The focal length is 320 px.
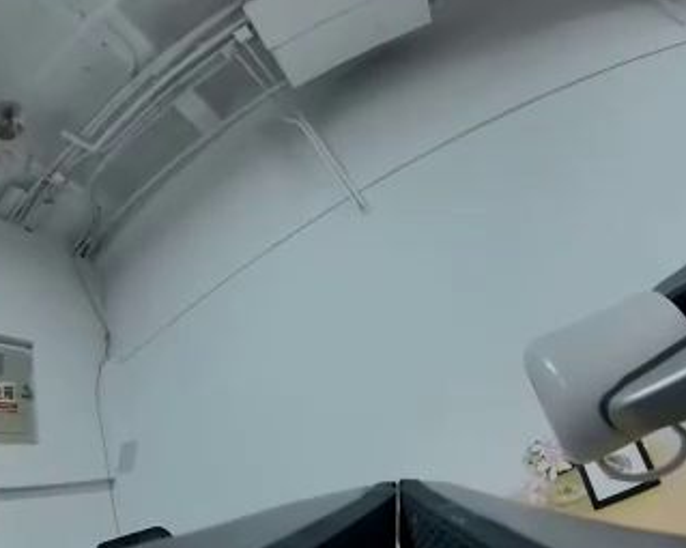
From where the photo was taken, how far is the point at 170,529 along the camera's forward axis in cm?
125.2

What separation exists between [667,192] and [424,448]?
1427mm

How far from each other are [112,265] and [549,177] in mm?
2593

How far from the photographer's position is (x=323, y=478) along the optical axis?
1.110 meters

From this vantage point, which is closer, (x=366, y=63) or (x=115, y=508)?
(x=115, y=508)

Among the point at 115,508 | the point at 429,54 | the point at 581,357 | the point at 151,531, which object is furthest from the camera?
the point at 429,54

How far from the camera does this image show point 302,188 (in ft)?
5.318

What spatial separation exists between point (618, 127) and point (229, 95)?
6.875 ft

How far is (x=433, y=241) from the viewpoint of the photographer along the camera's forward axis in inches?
50.04

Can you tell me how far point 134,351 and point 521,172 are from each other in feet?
7.152

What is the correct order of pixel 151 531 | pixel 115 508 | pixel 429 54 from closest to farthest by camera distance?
pixel 151 531 → pixel 115 508 → pixel 429 54

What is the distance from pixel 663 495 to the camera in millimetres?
358

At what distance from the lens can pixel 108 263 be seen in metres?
2.085

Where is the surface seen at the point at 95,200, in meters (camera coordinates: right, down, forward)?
(-1.586, -0.507, 1.884)

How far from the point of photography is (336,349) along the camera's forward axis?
126.5 cm

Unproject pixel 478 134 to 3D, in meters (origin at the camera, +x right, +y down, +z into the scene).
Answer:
(0.598, -0.656, 1.376)

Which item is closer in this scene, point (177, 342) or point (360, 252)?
point (360, 252)

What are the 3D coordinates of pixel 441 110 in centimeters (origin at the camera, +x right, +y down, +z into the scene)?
(46.4, -81.8, 150.0)

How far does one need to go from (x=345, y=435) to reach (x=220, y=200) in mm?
1411

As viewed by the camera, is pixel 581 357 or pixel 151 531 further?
pixel 151 531

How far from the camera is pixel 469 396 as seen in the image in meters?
1.019

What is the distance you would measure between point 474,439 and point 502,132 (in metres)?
1.314

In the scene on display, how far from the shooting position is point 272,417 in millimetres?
1271
